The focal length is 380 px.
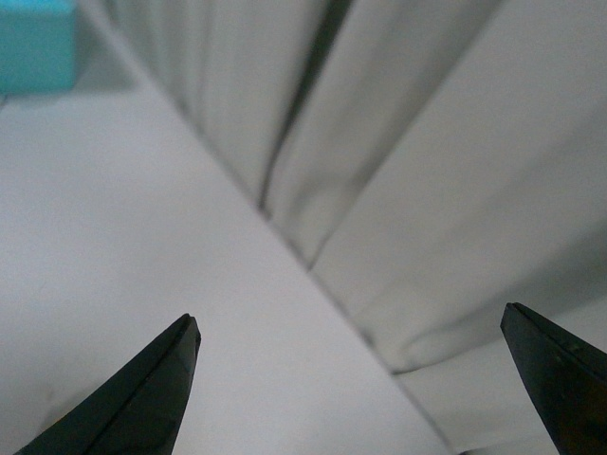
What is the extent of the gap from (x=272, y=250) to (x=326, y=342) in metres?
0.124

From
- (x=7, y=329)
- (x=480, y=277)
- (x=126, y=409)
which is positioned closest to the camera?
(x=126, y=409)

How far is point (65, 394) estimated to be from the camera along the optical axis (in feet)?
0.944

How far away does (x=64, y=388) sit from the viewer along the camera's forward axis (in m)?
0.290

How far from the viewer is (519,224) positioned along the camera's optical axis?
216mm

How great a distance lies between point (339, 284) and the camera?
0.381 metres

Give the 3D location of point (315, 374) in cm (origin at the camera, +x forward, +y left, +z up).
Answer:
(36.9, -1.1, -14.0)

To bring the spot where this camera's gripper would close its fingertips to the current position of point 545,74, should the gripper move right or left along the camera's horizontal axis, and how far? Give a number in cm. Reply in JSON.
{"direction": "right", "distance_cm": 10.4}

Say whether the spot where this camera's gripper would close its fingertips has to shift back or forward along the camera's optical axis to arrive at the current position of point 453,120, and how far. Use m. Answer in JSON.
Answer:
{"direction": "forward", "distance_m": 0.112}

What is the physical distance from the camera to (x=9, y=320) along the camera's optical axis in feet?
1.003

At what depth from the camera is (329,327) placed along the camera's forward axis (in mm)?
409

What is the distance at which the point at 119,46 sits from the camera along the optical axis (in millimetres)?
603

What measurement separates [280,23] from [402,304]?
0.248 m

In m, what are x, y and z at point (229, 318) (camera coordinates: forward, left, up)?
(0.375, 0.074, -0.086)

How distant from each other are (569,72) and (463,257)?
4.85 inches

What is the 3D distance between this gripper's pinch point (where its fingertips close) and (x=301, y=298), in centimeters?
32.3

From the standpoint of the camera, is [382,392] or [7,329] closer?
[7,329]

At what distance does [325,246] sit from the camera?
368 millimetres

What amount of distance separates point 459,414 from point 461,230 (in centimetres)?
17.7

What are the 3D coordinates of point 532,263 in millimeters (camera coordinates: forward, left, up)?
(225, -137, -19)

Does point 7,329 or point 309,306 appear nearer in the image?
point 7,329

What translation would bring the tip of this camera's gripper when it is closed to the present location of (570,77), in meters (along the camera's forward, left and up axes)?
(0.066, -0.111, 0.092)

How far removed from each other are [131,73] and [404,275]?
0.517 metres

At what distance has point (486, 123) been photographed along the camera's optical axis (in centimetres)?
20.0

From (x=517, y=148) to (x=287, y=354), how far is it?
27.3 centimetres

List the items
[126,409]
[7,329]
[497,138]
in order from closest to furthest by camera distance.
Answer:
[126,409] → [497,138] → [7,329]
